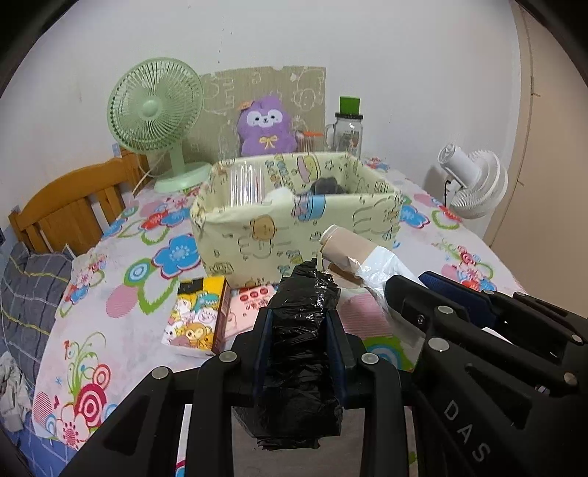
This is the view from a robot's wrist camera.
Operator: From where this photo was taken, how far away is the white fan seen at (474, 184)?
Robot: around 22.5 in
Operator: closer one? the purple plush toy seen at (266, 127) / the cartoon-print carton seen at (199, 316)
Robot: the cartoon-print carton
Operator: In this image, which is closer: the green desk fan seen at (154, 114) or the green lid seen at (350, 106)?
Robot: the green desk fan
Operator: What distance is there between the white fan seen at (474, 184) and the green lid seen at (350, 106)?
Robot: around 20.1 in
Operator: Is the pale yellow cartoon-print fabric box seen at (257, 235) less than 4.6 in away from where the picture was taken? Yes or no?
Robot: no
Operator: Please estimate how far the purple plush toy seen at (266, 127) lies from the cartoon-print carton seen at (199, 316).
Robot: around 18.8 in
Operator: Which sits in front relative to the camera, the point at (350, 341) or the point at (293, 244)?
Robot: the point at (350, 341)
